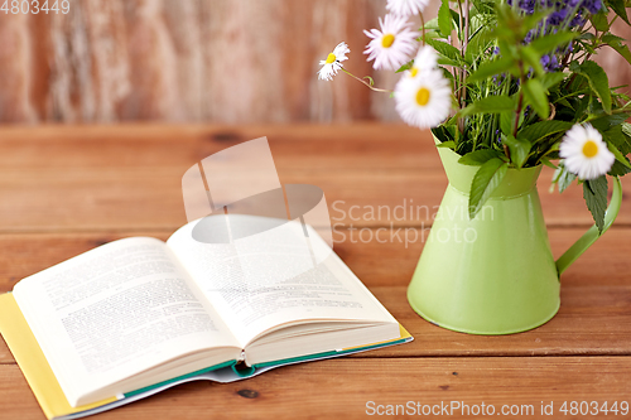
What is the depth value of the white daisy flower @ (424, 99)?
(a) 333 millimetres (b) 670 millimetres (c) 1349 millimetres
b
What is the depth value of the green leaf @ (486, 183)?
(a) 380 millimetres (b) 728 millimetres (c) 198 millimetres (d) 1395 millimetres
b
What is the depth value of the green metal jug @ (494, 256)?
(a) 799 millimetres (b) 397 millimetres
a
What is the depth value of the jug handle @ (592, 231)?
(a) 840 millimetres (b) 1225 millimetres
a
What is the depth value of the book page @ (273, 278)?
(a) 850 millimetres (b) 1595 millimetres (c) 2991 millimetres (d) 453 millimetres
a
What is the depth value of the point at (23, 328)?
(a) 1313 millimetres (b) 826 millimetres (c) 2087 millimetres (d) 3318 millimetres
b
